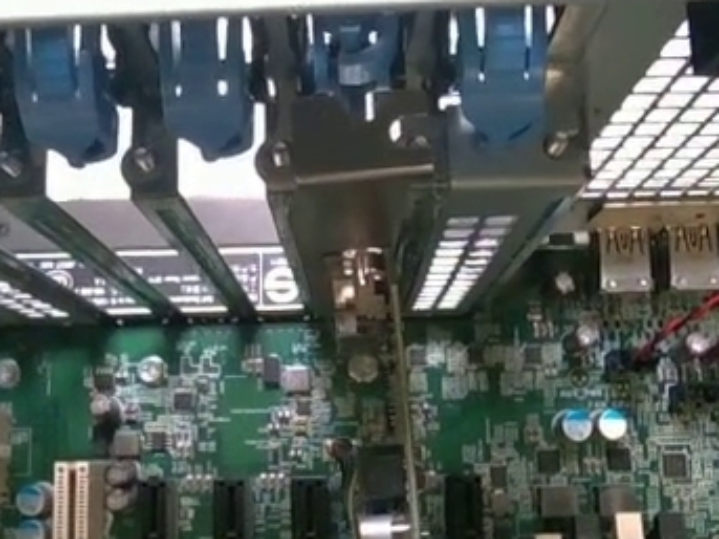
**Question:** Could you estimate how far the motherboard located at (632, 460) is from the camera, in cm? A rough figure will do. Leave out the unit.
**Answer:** 22

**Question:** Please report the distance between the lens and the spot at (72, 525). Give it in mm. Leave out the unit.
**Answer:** 203

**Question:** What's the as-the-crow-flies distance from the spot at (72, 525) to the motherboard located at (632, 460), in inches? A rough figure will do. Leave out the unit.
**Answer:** 6

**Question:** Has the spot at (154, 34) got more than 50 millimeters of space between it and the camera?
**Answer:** Yes

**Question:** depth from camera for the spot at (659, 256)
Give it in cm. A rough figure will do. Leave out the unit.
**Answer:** 22

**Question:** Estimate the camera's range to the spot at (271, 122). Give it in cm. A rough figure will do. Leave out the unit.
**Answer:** 12

